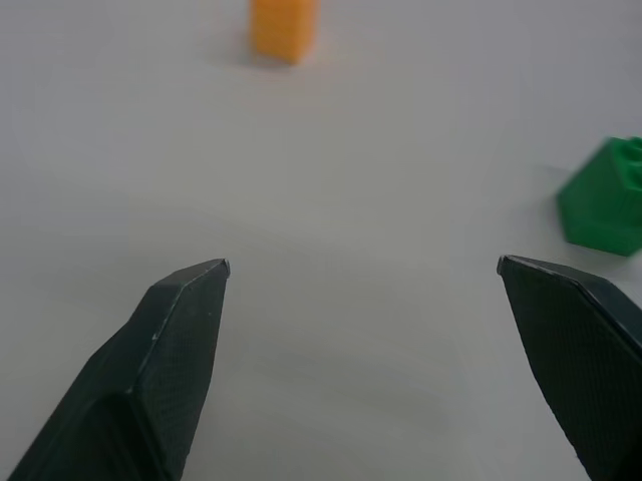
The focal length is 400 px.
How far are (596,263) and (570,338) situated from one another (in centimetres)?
11.0

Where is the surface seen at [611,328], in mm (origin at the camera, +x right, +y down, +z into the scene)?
(47, 14, 63)

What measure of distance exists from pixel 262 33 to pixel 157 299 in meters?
0.20

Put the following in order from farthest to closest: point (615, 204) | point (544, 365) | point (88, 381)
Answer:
point (615, 204)
point (544, 365)
point (88, 381)

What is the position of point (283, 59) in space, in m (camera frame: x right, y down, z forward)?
(-0.021, -0.101, 0.217)

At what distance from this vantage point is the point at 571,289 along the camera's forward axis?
0.238 feet

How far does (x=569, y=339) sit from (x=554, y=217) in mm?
114

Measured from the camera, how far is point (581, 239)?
16.4cm

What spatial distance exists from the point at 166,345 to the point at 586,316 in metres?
0.07

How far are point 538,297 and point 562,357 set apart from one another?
0.01 m

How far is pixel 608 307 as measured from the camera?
66mm

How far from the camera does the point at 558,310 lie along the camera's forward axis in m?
0.08

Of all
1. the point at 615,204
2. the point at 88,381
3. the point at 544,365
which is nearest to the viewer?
the point at 88,381

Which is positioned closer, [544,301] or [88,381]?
[88,381]

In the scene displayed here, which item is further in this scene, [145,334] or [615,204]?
[615,204]

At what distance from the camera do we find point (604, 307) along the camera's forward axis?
66 millimetres

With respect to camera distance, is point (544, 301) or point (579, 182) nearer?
point (544, 301)

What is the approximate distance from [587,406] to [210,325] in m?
0.07

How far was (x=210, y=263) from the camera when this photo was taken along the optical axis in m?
0.09

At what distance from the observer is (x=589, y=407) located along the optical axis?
67 mm

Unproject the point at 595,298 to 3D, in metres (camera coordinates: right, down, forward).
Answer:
(0.048, 0.010, 0.068)

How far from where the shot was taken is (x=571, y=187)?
173mm

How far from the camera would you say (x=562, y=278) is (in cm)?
7.6
